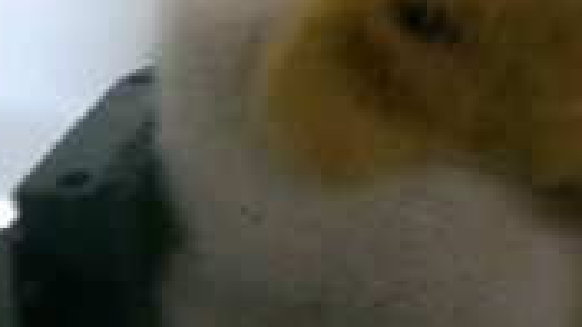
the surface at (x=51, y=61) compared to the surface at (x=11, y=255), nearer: The surface at (x=11, y=255).
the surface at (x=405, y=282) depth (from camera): 0.072 m.
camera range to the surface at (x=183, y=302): 0.082 m.
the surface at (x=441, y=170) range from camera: 0.071 m.
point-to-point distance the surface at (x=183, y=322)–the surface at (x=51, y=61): 0.060 m.
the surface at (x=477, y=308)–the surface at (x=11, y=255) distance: 0.046 m.
